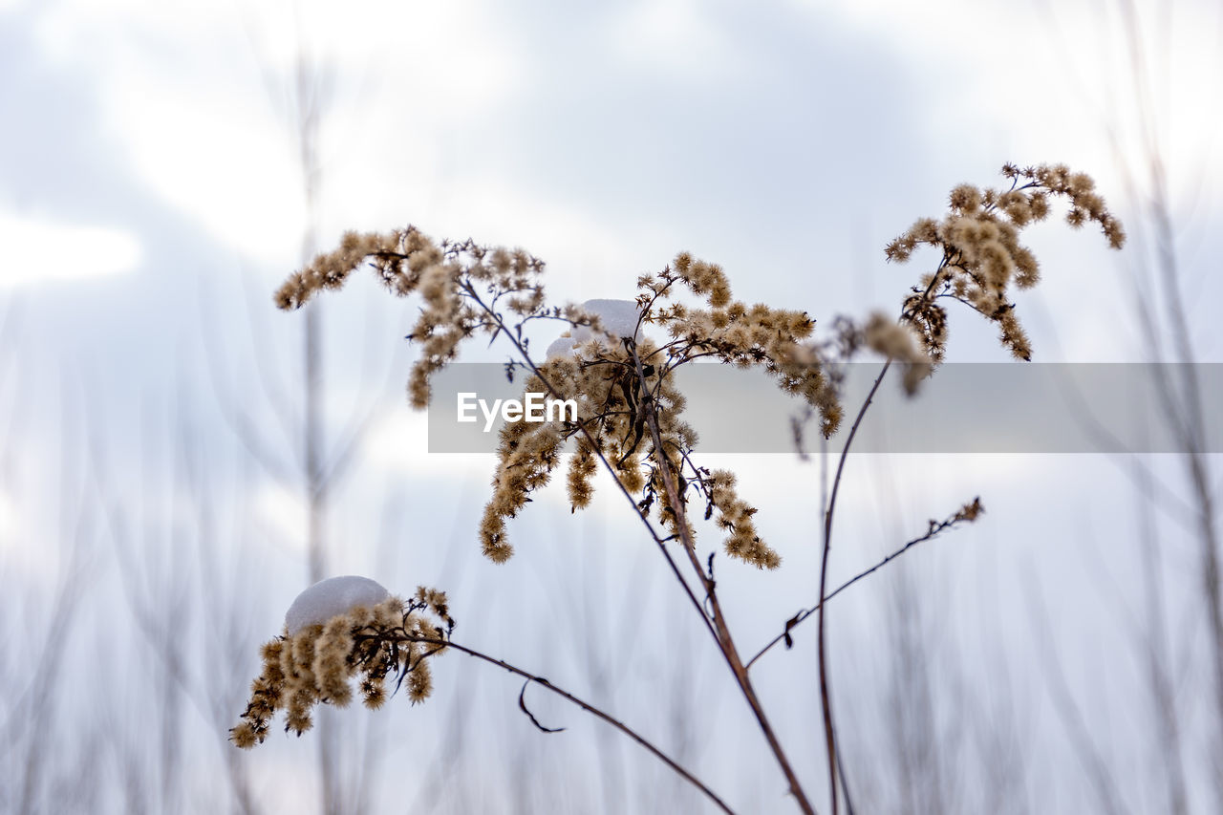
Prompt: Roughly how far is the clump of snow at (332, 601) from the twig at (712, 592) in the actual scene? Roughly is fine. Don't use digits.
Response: one hundred twenty-two millimetres

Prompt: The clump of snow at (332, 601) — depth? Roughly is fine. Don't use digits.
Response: four hundred ten millimetres

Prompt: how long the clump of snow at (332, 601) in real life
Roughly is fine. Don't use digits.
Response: thirty-two millimetres

